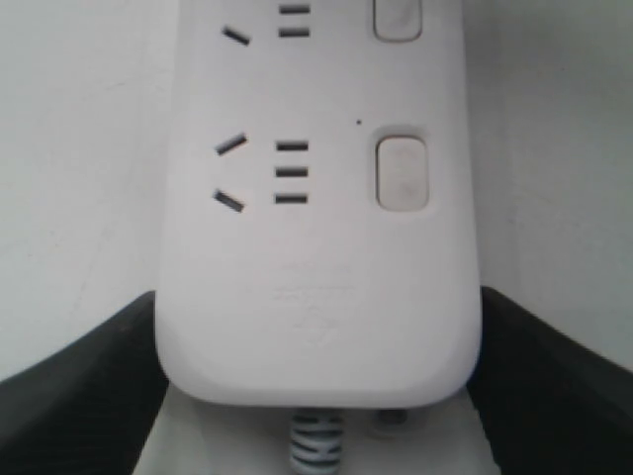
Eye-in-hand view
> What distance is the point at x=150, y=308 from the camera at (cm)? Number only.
10.9
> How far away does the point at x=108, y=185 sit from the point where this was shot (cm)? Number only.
14.4
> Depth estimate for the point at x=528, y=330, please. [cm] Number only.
9.5
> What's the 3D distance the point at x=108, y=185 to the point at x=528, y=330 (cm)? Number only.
11.8
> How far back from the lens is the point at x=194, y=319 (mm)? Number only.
106
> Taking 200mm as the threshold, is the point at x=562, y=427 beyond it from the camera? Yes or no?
no
